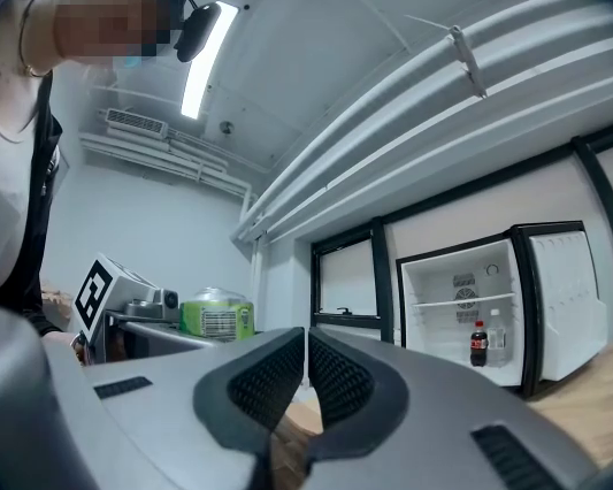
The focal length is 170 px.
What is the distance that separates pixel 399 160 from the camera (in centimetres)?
110.1

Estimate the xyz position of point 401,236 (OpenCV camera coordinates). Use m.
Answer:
(0.792, -0.072, 1.329)

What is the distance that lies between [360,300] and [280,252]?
3.963 feet

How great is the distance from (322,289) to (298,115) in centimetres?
223.8

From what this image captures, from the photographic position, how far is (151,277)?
1.680m

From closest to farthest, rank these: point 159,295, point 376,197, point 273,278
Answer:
point 159,295, point 376,197, point 273,278

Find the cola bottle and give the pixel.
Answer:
(479, 343)

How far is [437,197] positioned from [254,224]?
1.965 m

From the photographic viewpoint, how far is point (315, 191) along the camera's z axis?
1.462 m

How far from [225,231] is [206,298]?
2.651 meters

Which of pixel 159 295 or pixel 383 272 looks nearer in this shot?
pixel 159 295

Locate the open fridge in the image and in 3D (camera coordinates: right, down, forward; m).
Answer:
[446, 323], at (0.580, 0.328, 0.564)

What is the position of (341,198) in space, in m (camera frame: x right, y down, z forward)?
(0.322, -0.436, 1.571)

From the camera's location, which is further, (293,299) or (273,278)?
(273,278)

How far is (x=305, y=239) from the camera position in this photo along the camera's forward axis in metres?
2.052

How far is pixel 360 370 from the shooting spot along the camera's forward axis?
0.201 ft

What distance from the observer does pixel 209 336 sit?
3.96 inches

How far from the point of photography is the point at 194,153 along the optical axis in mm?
2082

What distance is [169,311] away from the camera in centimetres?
14.6
